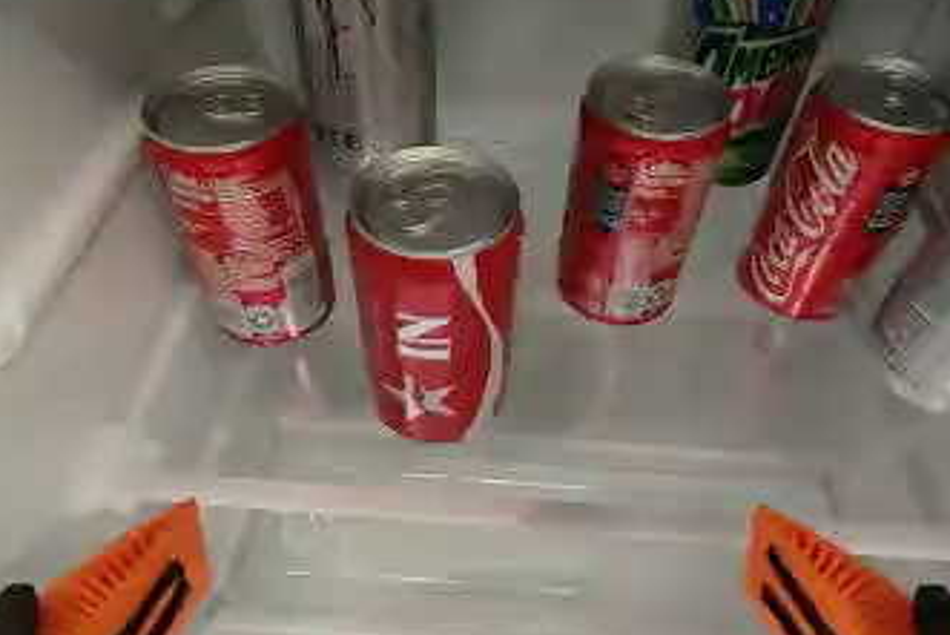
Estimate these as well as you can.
The longest measurement of the multicoloured can at (222, 133) is around eleven centimetres.
Width-wise, the red can at (871, 130) comes in at five centimetres.
For the multicoloured can at (222, 133), the width is five centimetres.
